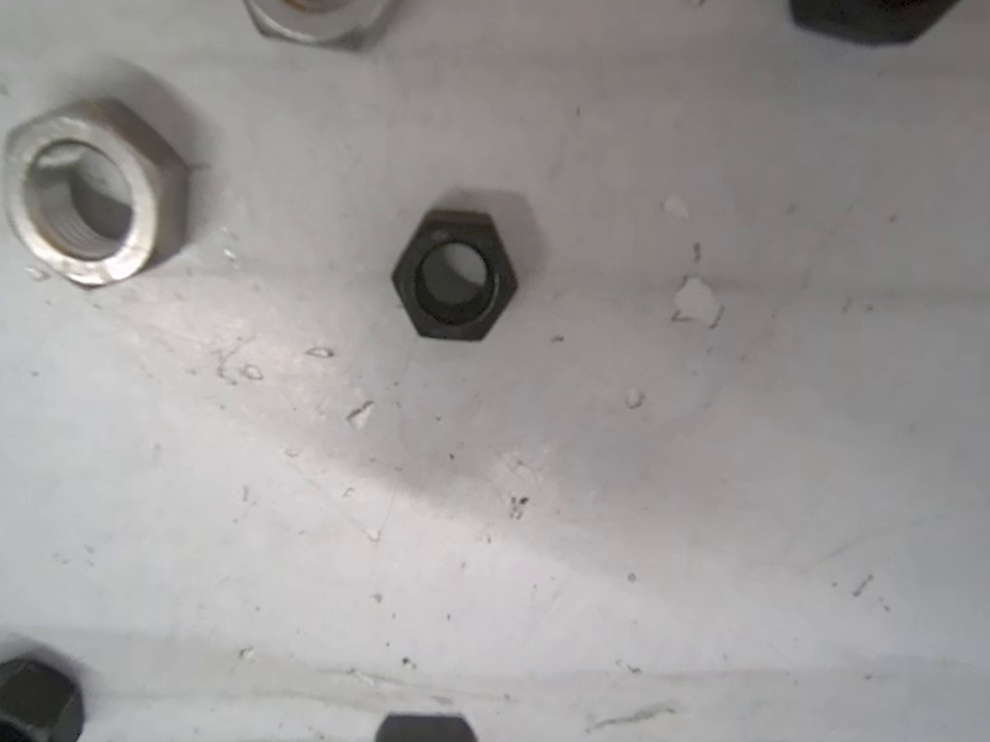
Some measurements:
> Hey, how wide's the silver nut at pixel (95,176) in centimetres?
2.6
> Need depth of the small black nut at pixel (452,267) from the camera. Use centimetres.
11.1
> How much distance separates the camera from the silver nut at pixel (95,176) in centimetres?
10.4
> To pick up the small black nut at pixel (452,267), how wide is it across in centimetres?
1.8
